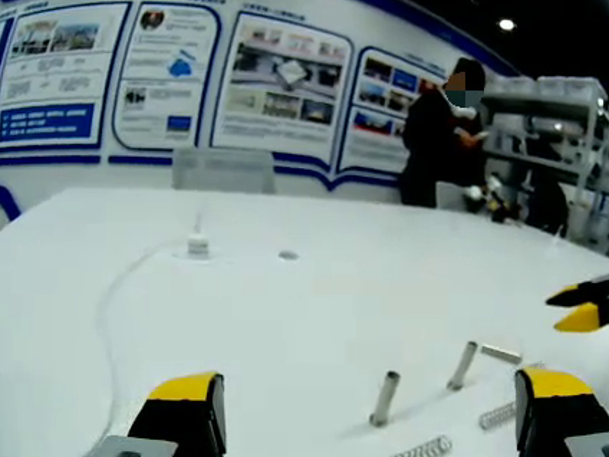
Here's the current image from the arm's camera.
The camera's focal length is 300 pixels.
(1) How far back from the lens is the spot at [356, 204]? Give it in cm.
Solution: Judging by eye, the spot at [356, 204] is 117.7 centimetres from the camera.
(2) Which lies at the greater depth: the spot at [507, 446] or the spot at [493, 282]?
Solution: From the camera's viewpoint, the farther of the spot at [507, 446] and the spot at [493, 282] is the spot at [493, 282].
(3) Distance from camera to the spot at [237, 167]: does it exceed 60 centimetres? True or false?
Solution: true
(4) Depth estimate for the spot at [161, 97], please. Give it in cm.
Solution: The range from the camera to the spot at [161, 97] is 180.7 centimetres.
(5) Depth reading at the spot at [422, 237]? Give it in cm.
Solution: Relative to the camera, the spot at [422, 237] sits at a depth of 84.2 centimetres.
